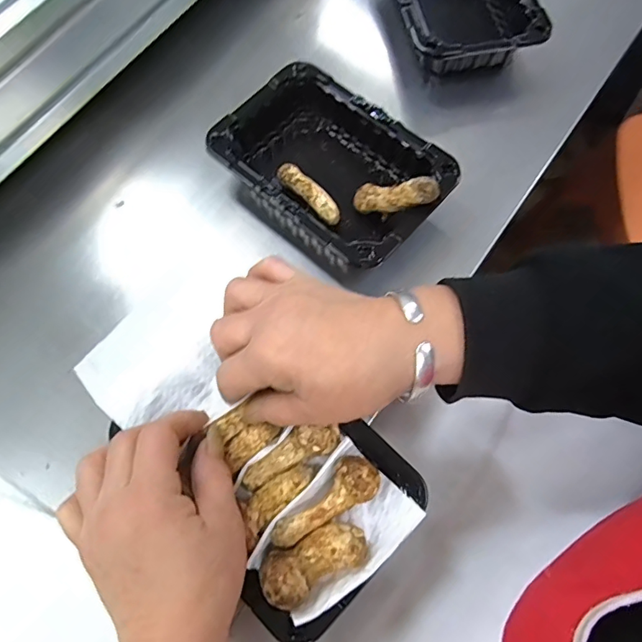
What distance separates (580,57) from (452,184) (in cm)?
54.6

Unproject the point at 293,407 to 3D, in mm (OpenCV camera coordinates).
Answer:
(-16, 49, 267)

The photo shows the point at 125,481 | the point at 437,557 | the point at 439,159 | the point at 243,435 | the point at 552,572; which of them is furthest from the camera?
the point at 439,159

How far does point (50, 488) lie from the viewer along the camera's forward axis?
33.6 cm

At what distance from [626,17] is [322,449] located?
0.75 metres

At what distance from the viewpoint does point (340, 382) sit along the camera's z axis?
243mm

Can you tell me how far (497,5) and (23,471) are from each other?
0.63 metres

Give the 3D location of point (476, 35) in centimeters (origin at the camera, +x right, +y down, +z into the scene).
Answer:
(17.6, -32.2, 53.4)

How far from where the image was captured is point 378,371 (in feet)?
0.80

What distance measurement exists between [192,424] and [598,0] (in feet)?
2.60

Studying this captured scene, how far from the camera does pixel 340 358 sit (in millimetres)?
241

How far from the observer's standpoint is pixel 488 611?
0.965 ft

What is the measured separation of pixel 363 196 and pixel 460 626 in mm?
320

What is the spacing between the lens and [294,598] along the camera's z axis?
258 millimetres

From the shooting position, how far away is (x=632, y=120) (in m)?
0.66

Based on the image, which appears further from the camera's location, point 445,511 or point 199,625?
point 445,511

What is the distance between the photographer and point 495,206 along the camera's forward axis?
16.31 inches

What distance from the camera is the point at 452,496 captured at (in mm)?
363

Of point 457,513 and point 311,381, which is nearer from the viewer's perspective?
point 311,381

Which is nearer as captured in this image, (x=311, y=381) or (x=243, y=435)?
(x=311, y=381)

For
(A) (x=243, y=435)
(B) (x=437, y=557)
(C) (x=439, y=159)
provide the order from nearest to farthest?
(A) (x=243, y=435) < (B) (x=437, y=557) < (C) (x=439, y=159)

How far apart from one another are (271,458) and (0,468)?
0.680 ft

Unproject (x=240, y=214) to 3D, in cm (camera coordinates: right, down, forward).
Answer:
(-7.4, -9.8, 43.9)
